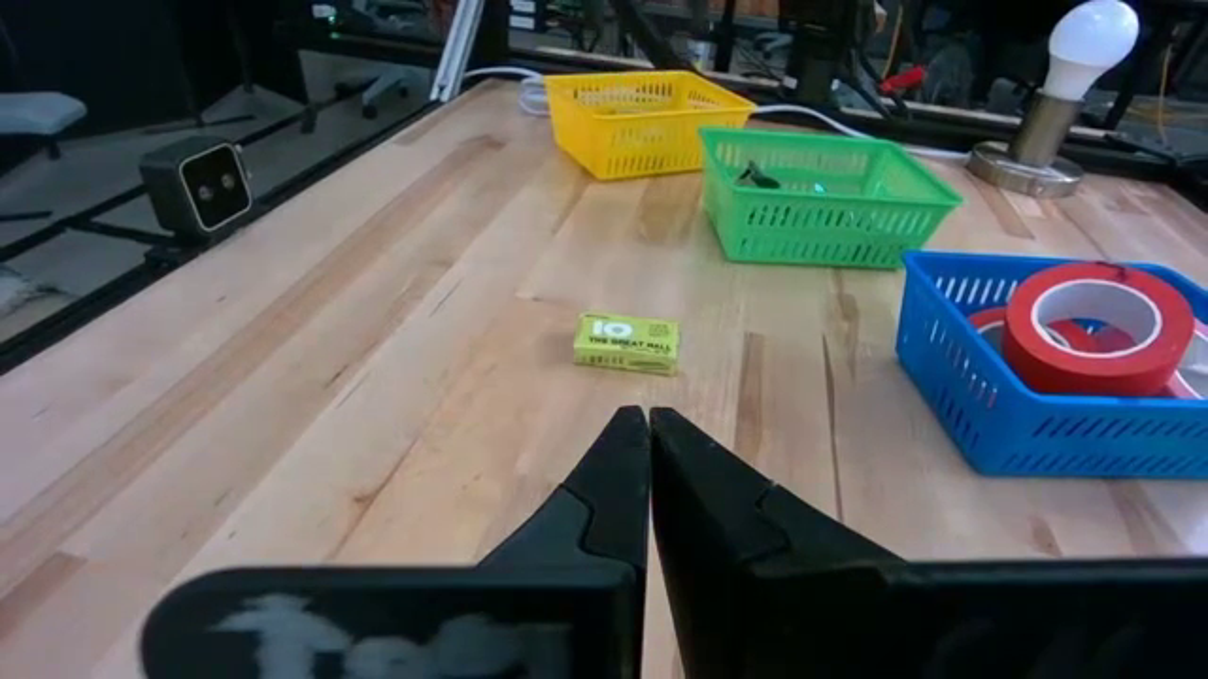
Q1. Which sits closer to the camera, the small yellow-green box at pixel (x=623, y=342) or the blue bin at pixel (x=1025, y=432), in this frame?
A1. the blue bin

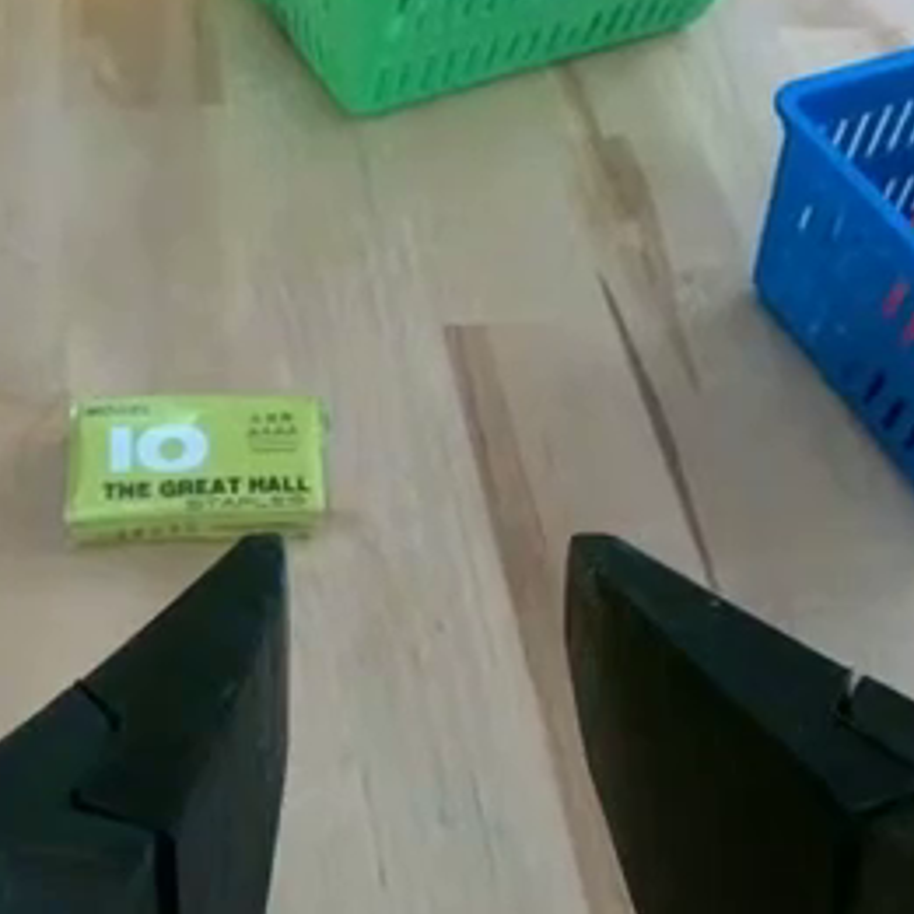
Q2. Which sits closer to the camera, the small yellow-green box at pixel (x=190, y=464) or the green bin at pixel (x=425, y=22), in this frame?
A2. the small yellow-green box

